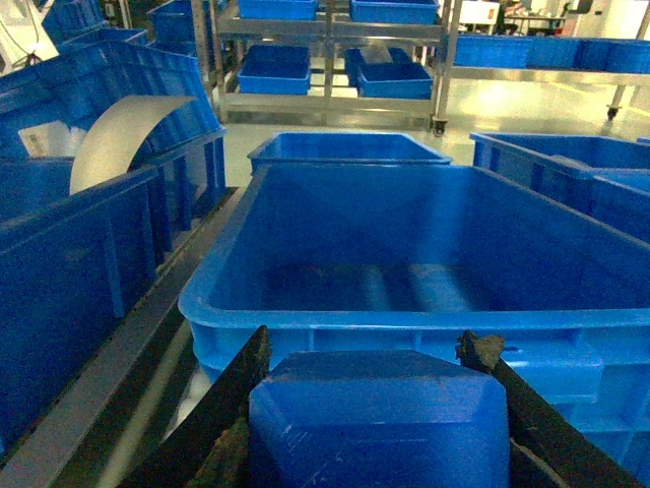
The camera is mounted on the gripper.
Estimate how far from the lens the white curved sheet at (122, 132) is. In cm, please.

52.5 cm.

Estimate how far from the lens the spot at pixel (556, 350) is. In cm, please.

20.4 cm.

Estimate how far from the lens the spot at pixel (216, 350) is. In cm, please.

20.9 cm.

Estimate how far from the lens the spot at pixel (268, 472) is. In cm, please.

6.4 cm.

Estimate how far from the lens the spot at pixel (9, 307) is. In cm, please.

30.3 cm.

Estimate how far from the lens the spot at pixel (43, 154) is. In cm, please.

61.0 cm.

